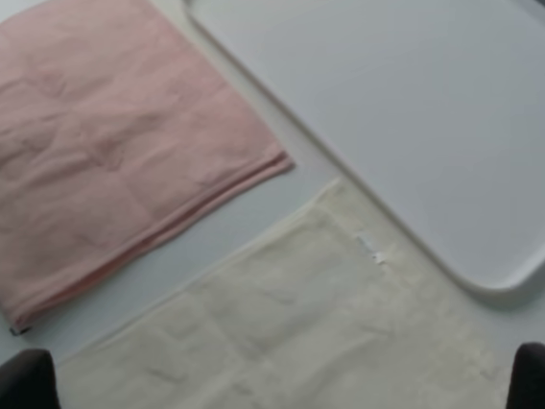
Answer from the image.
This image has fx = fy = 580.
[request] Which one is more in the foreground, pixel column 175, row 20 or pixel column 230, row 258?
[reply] pixel column 230, row 258
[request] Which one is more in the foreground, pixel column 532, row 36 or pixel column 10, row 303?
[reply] pixel column 10, row 303
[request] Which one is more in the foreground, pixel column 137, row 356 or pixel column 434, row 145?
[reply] pixel column 137, row 356
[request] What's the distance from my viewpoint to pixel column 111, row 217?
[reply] 40.4cm
